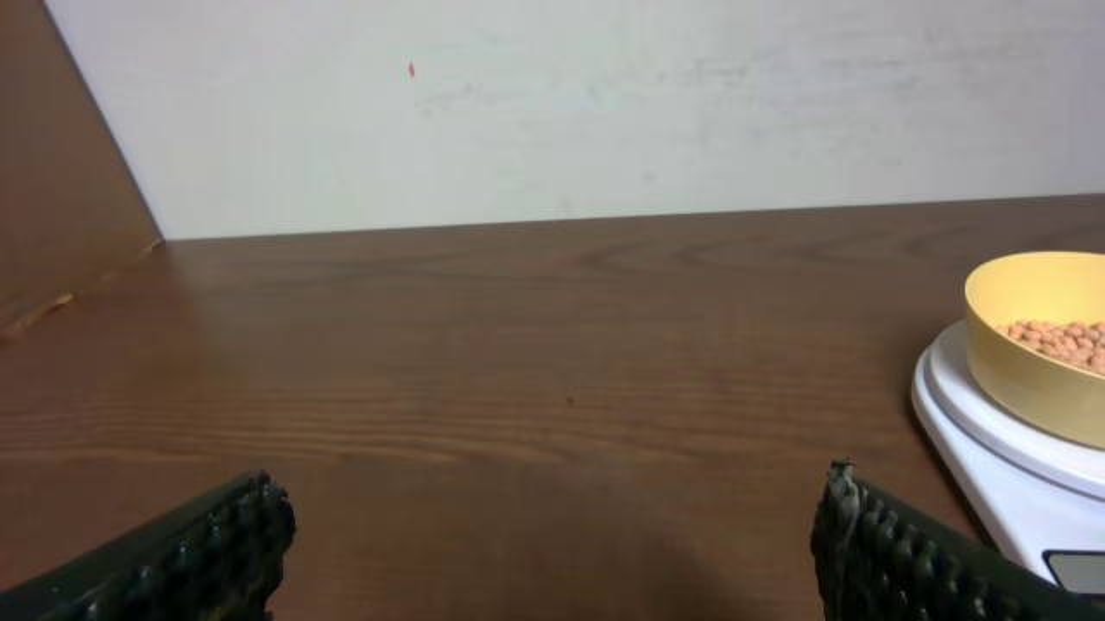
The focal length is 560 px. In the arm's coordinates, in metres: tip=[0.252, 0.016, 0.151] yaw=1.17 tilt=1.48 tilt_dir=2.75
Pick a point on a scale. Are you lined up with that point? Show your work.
Scale: pixel (1029, 475)
Spot straight below the gripper: below the picture
Error right in the picture ≈ 0.210 m
Error up in the picture ≈ 0.118 m
Picture right, in the arm's axes = (cos(yaw), sin(yaw)) = (cos(1.17), sin(1.17)) = (0.390, 0.921)
Picture up, in the arm's axes = (-sin(yaw), cos(yaw)) = (-0.921, 0.390)
Move = error right × picture right + error up × picture up = 0.210 × (0.390, 0.921) + 0.118 × (-0.921, 0.390) = (-0.027, 0.239) m
Goal = tip + move = (0.252, 0.016) + (-0.027, 0.239) = (0.225, 0.255) m
Distance to move = √((-0.027)² + 0.239²) = 0.241 m
Lined up (within 0.02 m)? 0.241 ≥ 0.02, so no
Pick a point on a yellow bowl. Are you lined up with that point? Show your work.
Yellow bowl: pixel (1033, 285)
Spot straight below the gripper: below the picture
Error right in the picture ≈ 0.258 m
Error up in the picture ≈ 0.208 m
Picture right, in the arm's axes = (cos(yaw), sin(yaw)) = (cos(1.17), sin(1.17)) = (0.390, 0.921)
Picture up, in the arm's axes = (-sin(yaw), cos(yaw)) = (-0.921, 0.390)
Move = error right × picture right + error up × picture up = 0.258 × (0.390, 0.921) + 0.208 × (-0.921, 0.390) = (-0.091, 0.319) m
Goal = tip + move = (0.252, 0.016) + (-0.091, 0.319) = (0.161, 0.335) m
Distance to move = √((-0.091)² + 0.319²) = 0.332 m
Lined up (within 0.02 m)? 0.332 ≥ 0.02, so no
